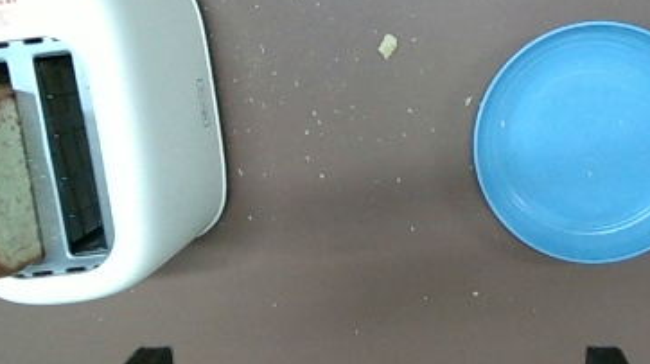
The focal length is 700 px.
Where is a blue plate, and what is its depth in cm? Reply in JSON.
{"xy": [597, 122], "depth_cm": 57.6}
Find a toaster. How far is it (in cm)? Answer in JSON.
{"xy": [99, 45], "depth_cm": 42.2}
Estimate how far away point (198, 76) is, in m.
0.540
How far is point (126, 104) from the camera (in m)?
0.431
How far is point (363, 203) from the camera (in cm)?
59.4
